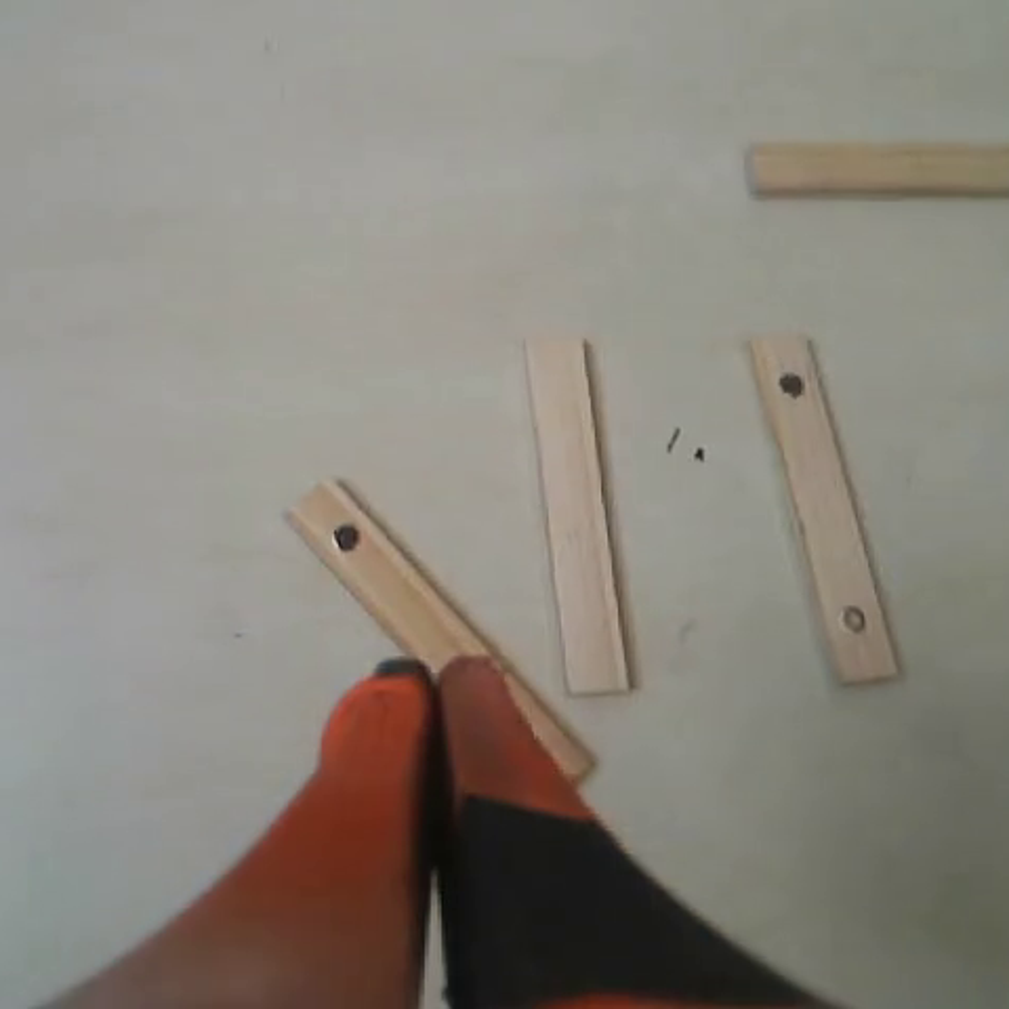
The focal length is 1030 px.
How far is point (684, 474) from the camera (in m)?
0.32
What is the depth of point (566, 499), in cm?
31.2
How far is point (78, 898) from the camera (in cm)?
27.0
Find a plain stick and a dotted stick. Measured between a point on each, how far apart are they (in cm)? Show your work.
Plain stick: at (577, 516), depth ~ 31.1 cm
Dotted stick: at (825, 507), depth ~ 31.9 cm
Offset in the image plane ~ 7.7 cm
Depth offset = 31.9 - 31.1 = 0.8 cm
Total distance = sqrt(offset in the image plane**2 + depth offset**2) = sqrt(7.7**2 + 0.8**2) = 7.7 cm
